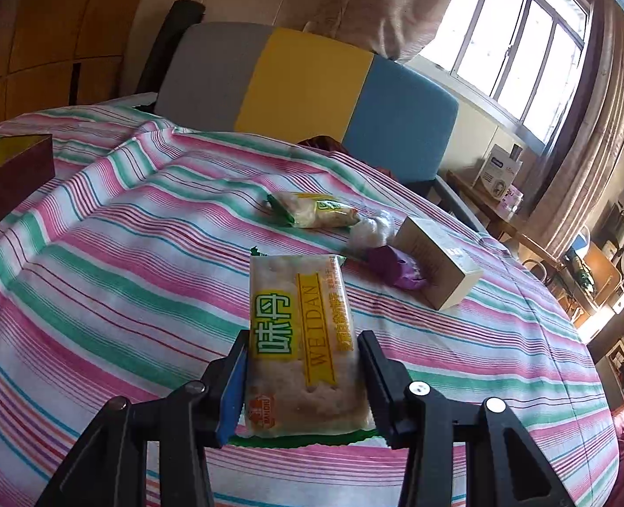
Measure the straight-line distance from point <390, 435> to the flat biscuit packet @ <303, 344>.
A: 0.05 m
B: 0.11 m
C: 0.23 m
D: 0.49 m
A: 0.05 m

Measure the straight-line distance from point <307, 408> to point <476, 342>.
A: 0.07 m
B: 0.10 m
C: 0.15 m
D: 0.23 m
D: 0.23 m

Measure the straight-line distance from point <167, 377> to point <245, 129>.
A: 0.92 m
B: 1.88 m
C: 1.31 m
A: 0.92 m

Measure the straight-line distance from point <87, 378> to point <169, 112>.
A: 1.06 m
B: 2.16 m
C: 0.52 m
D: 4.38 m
A: 1.06 m

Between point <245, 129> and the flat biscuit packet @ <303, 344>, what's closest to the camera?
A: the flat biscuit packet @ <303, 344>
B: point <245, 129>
A: the flat biscuit packet @ <303, 344>

